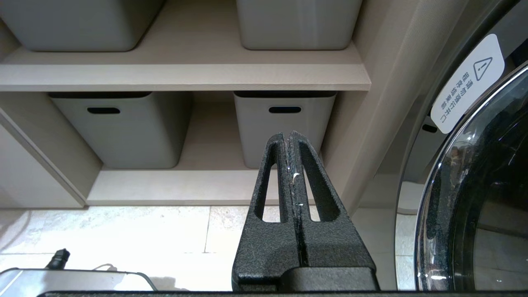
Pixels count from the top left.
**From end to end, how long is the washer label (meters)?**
Best guess, 0.094 metres.

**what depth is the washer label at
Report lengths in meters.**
Close to 0.240 metres.

